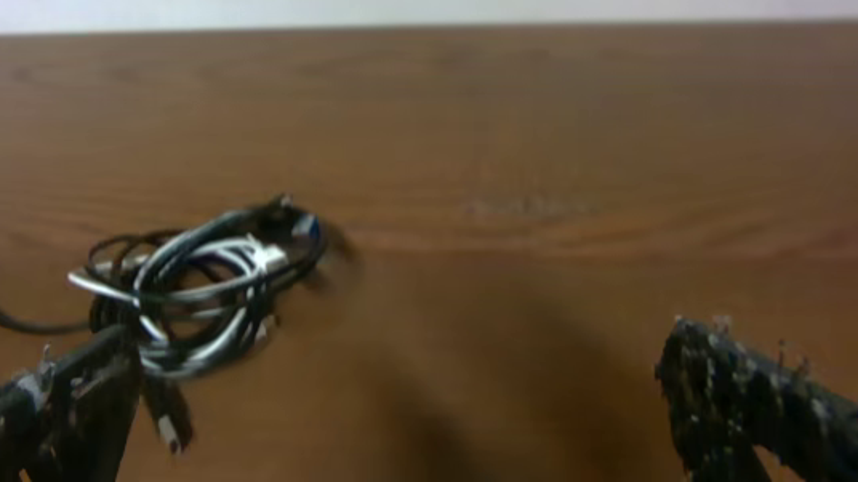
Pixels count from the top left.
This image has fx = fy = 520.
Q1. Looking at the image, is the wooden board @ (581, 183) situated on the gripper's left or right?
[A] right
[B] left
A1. A

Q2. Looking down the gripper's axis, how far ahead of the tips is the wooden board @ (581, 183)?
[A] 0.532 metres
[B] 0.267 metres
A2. B

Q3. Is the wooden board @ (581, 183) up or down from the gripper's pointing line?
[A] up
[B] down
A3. B

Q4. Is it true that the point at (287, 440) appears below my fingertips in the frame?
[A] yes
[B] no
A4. A

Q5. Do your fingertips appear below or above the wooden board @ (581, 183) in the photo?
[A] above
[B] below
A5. B

